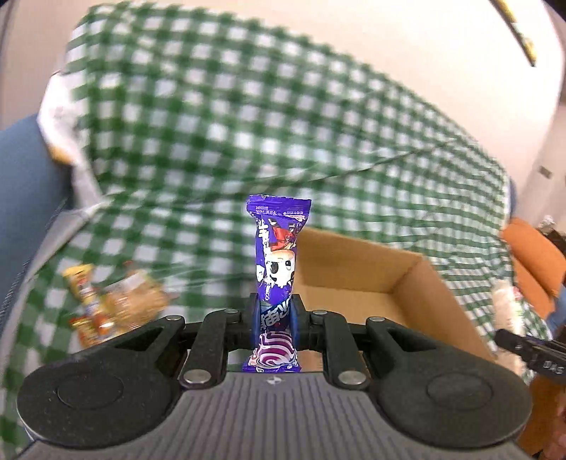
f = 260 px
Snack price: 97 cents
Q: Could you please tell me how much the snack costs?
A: The snack costs 97 cents.
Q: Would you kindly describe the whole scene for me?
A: A black two-jawed gripper holds a purple packet with a cartoon animal on it, in front of an open cardboard box. A green and white checked cloth covers the surface behind, with some small orange and brown packages lying on the left. Pale walls, an orange cushion-like shape and part of another dark device appear in the blurry background.
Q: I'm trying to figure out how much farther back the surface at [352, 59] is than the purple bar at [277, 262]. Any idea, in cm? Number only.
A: 38.1
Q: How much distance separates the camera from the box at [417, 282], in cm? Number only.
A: 42.1
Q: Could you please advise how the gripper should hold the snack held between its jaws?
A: Grip it gently but steadily so that the packaging and its contents aren't crushed.
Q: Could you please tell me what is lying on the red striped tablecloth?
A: The cloth is actually green and white checked.
